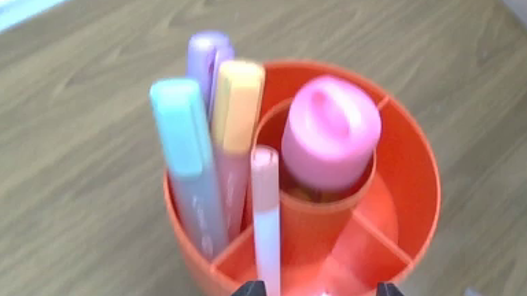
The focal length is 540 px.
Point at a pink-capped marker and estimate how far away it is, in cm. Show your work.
Position in the image: (331, 137)
Edge pixels: (308, 188), (350, 83)
Apparent span = √((350 - 308)² + (188 - 83)²) = 113 px
True span ≈ 5.1 cm
Depth = focal length · true span / apparent span = 540 · 5.1 / 113 = 24.4 cm
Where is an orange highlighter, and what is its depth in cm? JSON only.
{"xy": [239, 77], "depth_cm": 25.8}
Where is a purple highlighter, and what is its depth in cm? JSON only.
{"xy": [209, 50], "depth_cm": 26.2}
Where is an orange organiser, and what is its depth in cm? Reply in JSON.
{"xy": [364, 240], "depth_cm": 29.8}
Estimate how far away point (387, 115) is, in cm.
32.6
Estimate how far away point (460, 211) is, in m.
0.41
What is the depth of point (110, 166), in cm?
36.7
